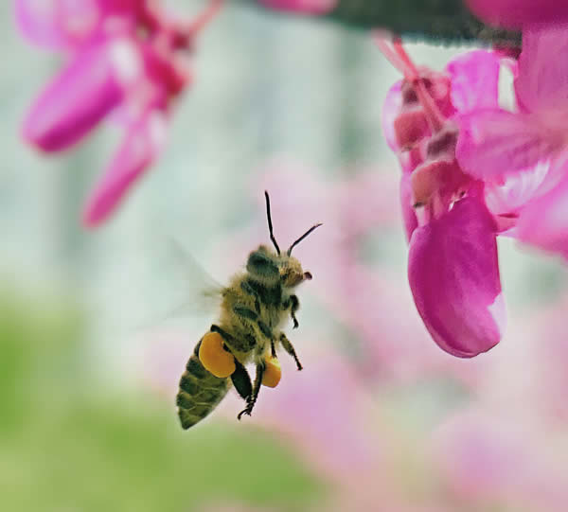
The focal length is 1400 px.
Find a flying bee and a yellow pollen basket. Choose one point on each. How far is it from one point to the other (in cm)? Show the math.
Flying bee: at (244, 332), depth: about 9.6 cm
Yellow pollen basket: at (216, 356), depth: about 9.5 cm
Gap in the image plane: about 0.2 cm
Depth gap = 9.6 - 9.5 = 0.1 cm
Distance = sqrt(gap in the image plane^2 + depth gap^2) = sqrt(0.2^2 + 0.1^2) = 0.2 cm
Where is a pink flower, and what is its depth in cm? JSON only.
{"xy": [448, 201], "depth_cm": 7.7}
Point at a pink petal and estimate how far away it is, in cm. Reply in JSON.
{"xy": [459, 278], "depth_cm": 7.5}
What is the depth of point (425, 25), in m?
0.075
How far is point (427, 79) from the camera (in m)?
0.080
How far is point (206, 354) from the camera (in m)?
0.095
